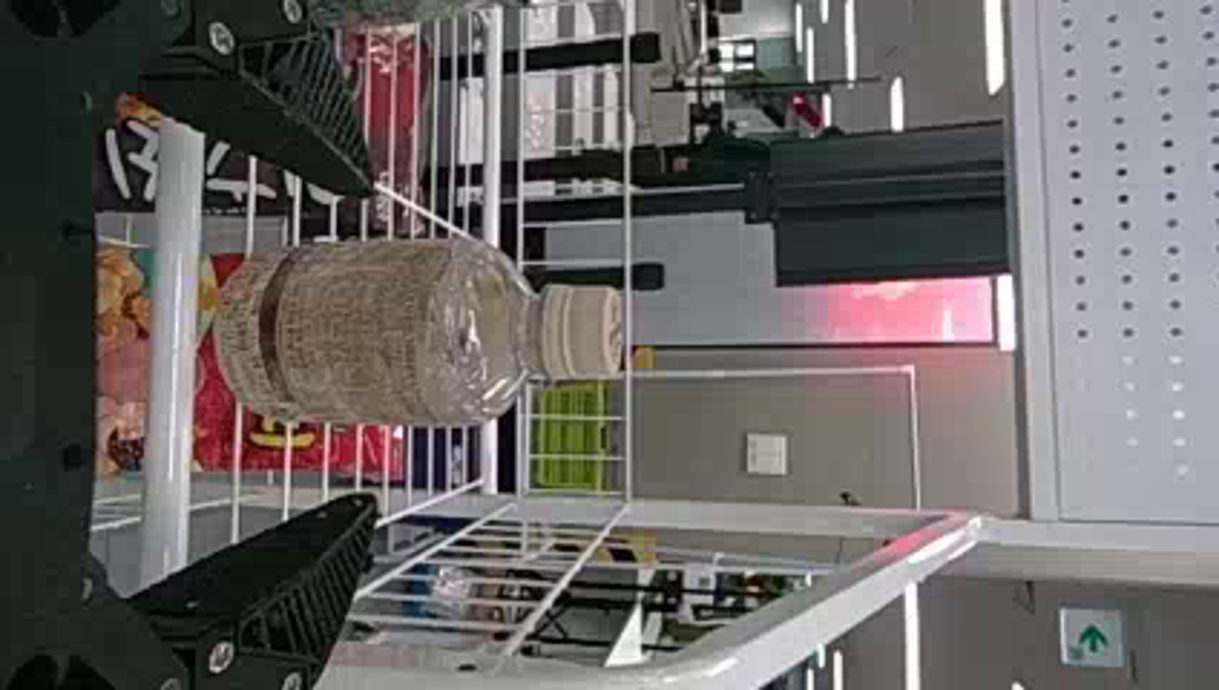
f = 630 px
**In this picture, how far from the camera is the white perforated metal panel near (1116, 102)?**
approximately 37.2 cm

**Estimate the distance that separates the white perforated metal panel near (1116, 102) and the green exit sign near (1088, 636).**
approximately 299.8 cm

